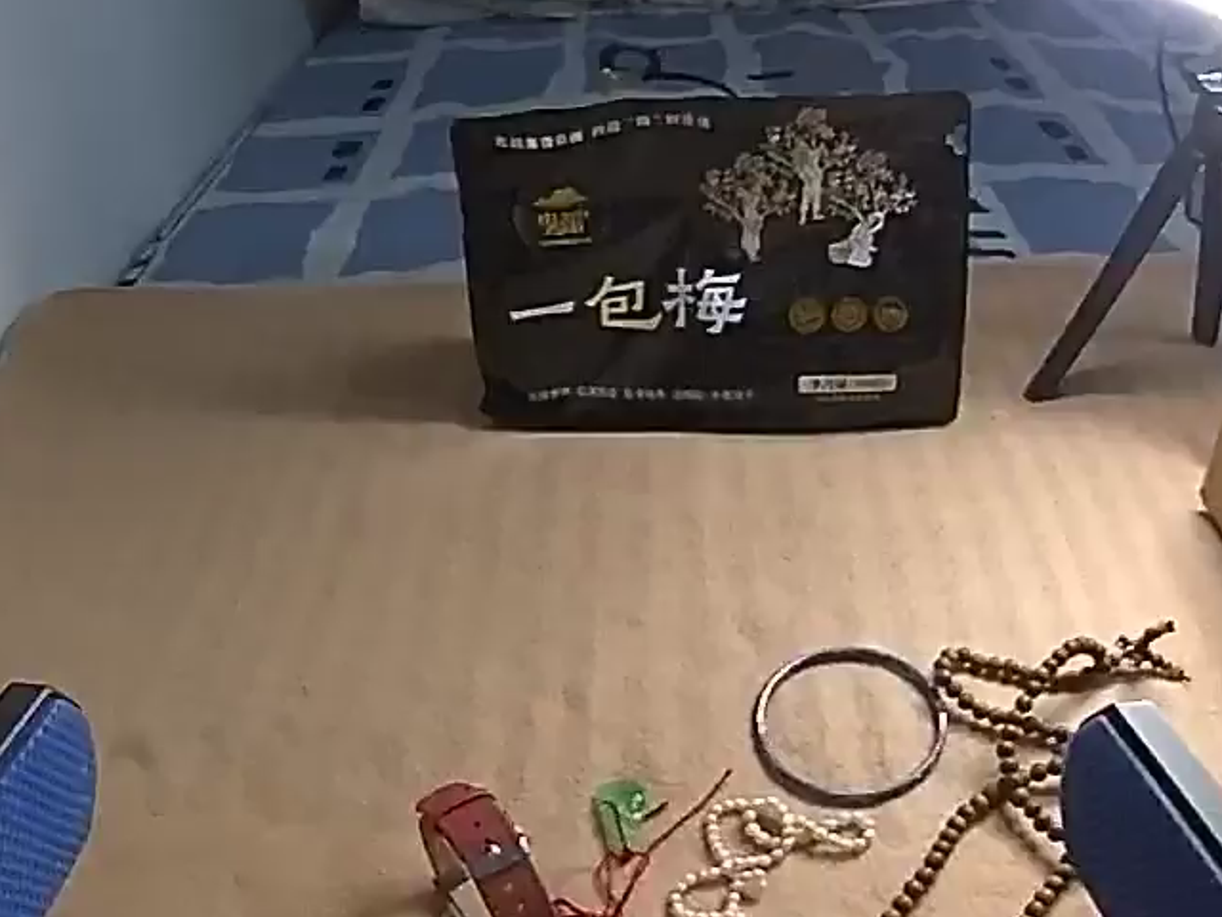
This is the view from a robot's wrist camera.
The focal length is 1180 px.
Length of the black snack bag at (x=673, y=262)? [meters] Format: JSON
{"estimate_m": 0.233}
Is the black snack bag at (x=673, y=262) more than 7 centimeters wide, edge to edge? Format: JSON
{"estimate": true}
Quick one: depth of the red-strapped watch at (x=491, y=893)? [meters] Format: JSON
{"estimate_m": 0.310}
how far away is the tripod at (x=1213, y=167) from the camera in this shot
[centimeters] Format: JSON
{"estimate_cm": 48.4}
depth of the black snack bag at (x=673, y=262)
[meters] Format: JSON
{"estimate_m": 0.548}
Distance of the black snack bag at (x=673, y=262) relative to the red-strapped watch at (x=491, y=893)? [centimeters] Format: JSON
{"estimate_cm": 31.8}
